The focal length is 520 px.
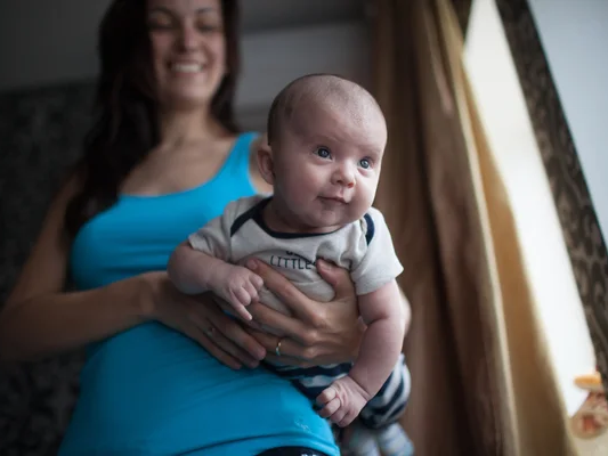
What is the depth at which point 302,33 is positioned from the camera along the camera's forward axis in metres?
1.77

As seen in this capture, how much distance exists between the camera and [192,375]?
74cm

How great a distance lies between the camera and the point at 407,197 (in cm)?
117

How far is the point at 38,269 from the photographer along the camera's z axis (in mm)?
975

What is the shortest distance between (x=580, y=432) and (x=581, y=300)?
237mm

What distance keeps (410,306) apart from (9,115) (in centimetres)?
183

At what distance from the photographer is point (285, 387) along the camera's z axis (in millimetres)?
720

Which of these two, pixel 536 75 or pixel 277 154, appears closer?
pixel 277 154

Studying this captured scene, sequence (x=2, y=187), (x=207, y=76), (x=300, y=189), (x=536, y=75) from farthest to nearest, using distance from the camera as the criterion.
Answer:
(x=2, y=187) → (x=207, y=76) → (x=536, y=75) → (x=300, y=189)

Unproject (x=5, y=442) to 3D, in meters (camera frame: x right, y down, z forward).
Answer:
(-0.96, 0.69, 1.63)

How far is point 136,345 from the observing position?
81 centimetres

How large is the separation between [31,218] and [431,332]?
1569mm

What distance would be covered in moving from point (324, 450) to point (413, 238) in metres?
0.54

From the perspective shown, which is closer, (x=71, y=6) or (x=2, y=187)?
(x=71, y=6)

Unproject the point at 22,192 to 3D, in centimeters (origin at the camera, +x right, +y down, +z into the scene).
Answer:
(-108, -14, 196)

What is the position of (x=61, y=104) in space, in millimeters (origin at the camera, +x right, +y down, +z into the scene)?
(-989, -504, 2081)

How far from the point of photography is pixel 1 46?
1.77m

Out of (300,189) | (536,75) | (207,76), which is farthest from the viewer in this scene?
(207,76)

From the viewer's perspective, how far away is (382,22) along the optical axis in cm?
147

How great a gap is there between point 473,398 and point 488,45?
83 cm

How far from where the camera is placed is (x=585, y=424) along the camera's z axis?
2.77 feet

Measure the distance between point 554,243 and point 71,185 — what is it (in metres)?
0.98
